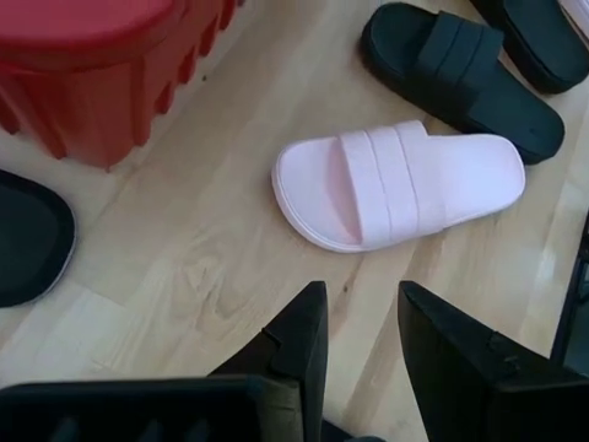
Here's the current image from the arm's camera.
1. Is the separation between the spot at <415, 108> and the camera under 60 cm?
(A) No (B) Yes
(B)
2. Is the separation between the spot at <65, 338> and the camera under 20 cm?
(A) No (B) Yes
(A)
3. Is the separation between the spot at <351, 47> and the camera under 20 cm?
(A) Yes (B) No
(B)
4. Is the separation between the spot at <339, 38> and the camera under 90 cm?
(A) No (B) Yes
(B)
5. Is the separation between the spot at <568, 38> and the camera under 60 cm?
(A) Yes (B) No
(A)
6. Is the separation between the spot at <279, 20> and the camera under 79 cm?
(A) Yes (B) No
(A)
